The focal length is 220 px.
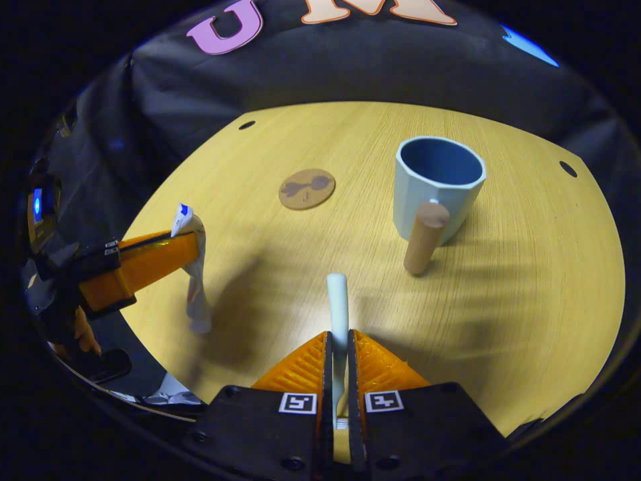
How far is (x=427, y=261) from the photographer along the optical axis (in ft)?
0.55

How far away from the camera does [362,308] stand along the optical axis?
19.9 cm

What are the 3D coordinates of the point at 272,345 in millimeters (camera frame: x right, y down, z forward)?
(-53, 125, 199)

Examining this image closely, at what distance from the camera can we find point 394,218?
0.759 feet

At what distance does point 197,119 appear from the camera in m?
0.65

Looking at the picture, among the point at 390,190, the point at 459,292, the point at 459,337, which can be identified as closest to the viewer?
the point at 459,337

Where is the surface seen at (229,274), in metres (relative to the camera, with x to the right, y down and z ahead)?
(-0.121, 0.049, 0.261)

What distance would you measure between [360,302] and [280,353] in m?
0.10

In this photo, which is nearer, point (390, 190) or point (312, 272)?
point (312, 272)

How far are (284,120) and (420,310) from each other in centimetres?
57.5

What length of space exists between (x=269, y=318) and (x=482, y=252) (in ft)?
0.83

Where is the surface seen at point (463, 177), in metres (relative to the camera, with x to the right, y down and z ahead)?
(0.147, -0.076, 0.177)

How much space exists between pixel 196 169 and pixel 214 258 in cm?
34.5

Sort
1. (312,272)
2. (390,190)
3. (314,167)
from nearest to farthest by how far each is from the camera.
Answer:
(312,272) < (390,190) < (314,167)

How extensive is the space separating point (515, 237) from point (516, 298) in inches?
3.60

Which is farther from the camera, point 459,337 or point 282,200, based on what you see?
point 282,200

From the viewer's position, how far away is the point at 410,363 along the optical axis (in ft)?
0.51

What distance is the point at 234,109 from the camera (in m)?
0.61

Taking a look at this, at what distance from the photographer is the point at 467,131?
1.030ft

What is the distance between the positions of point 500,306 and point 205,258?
388 millimetres

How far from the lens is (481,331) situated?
0.15 metres

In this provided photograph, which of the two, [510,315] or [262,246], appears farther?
[262,246]

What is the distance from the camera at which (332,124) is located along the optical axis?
411 mm
